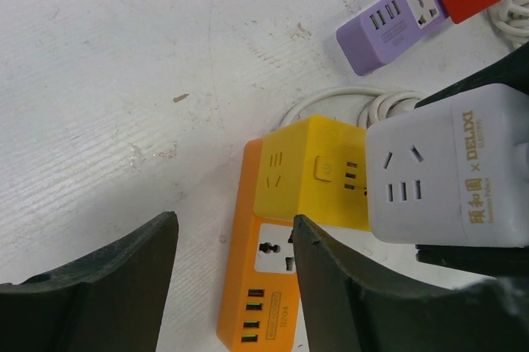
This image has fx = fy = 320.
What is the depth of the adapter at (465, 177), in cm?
11.5
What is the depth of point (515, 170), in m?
0.103
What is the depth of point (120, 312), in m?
0.083
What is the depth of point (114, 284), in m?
0.079
